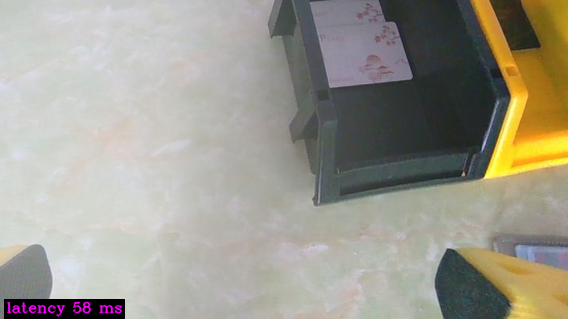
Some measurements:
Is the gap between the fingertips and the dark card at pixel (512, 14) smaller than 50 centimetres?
Yep
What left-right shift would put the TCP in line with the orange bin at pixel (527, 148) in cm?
right by 19.0
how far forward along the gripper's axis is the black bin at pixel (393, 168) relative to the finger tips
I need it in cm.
14.3
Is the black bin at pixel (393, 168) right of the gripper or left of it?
right
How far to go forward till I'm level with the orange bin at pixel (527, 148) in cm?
16.0
